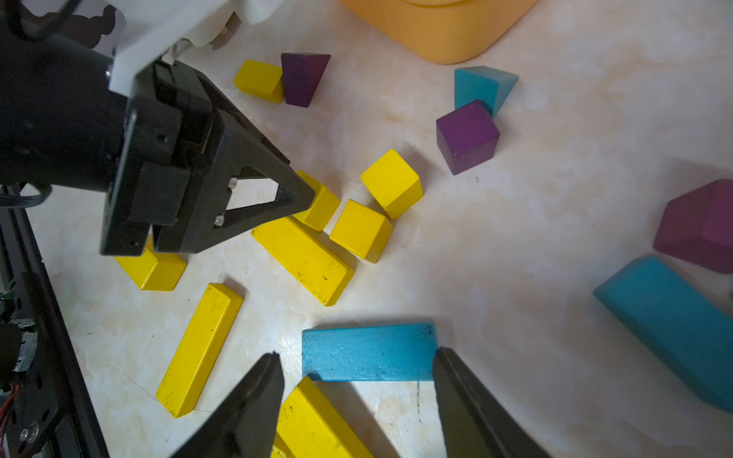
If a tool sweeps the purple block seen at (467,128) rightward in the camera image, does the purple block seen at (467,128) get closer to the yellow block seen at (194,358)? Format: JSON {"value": "no"}
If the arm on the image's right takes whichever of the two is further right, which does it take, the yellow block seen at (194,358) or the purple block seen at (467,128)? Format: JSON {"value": "the purple block"}
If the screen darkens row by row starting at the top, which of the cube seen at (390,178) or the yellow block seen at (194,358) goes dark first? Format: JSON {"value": "the cube"}
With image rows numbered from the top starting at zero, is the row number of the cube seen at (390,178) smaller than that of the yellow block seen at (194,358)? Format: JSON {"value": "yes"}
